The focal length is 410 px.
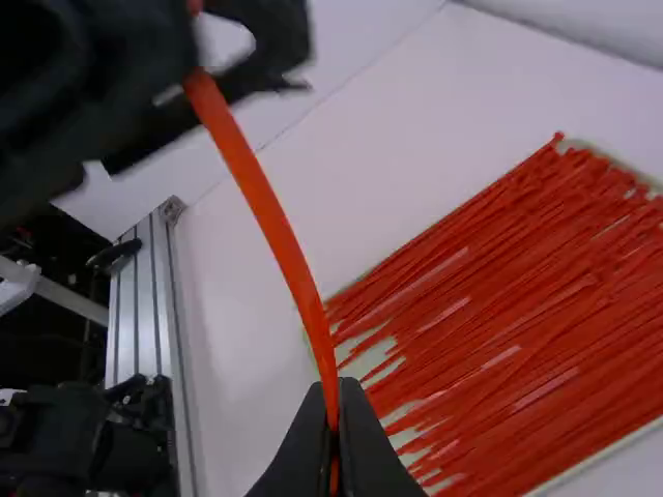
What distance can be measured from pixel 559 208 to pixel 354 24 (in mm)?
480

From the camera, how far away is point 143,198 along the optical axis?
0.740 m

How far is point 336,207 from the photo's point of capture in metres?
0.575

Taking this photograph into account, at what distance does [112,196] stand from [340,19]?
49.8cm

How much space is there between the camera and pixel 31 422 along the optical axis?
0.328m

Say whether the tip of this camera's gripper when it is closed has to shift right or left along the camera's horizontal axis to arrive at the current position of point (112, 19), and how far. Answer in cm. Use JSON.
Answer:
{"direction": "left", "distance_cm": 2.7}

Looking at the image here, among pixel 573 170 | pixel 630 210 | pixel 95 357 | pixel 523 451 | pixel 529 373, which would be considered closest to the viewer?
pixel 523 451

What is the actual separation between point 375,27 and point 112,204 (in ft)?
1.834

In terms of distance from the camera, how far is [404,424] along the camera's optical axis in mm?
368

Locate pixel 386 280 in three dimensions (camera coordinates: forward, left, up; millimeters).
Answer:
(459, -61, -30)

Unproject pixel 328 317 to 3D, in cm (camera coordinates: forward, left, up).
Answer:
(47.3, 0.5, -7.4)

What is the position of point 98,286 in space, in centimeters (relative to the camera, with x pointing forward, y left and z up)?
(162.1, 94.0, -13.3)

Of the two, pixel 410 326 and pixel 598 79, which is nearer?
pixel 410 326

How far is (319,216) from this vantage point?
0.582 meters

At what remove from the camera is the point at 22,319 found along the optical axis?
1743 millimetres

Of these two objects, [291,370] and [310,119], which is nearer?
[291,370]

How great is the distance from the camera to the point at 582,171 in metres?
0.410

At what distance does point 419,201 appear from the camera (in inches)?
19.88

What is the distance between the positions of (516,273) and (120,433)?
0.419 metres

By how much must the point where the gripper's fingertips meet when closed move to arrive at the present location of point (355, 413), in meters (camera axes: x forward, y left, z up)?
(-0.021, -0.003, 0.006)

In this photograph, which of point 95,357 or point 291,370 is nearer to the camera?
point 291,370

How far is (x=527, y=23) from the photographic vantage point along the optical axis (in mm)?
597

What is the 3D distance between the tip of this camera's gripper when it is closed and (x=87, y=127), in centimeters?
7.4

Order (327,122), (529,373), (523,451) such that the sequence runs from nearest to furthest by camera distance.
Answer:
(523,451), (529,373), (327,122)

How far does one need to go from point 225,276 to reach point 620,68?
1.879ft

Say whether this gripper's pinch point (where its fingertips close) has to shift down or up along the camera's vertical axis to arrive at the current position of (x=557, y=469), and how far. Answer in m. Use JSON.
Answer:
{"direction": "down", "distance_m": 0.123}

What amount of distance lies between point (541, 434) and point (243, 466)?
293 mm
